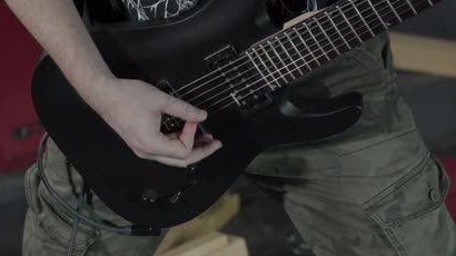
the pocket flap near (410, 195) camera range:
1.48 meters.
